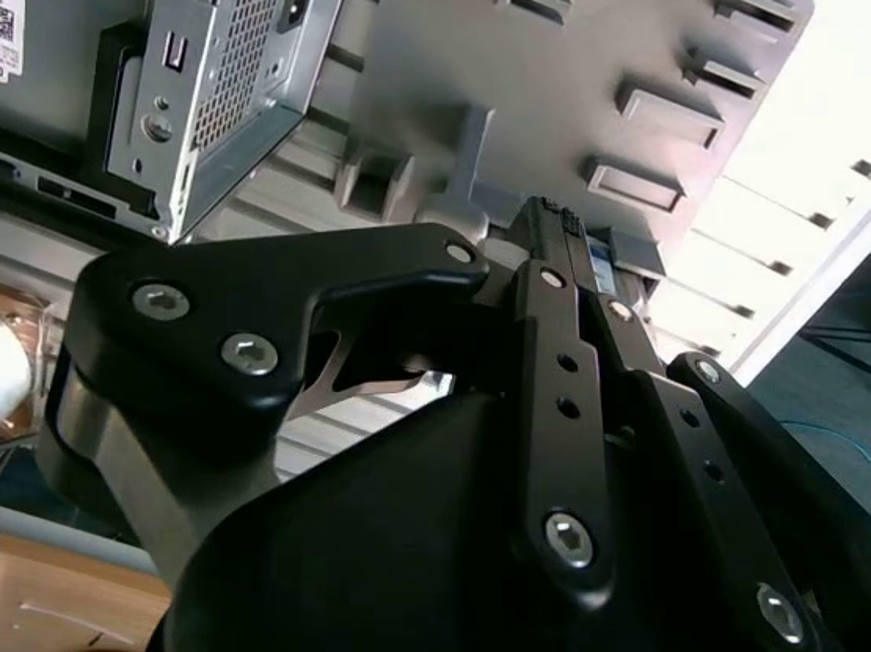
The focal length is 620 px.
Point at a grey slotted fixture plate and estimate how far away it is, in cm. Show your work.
Position in the image: (636, 50)
Opposite edges: (367, 47), (767, 86)
Size in pixels = √((767 − 367)² + (86 − 47)²) = 402 px
Actual size ≈ 21.6 cm
Depth = focal length × actual size / size in pixels = 620 × 21.6 / 402 = 33.3 cm
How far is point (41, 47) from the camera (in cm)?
19.8
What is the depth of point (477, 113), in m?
0.351
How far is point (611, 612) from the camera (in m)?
0.066
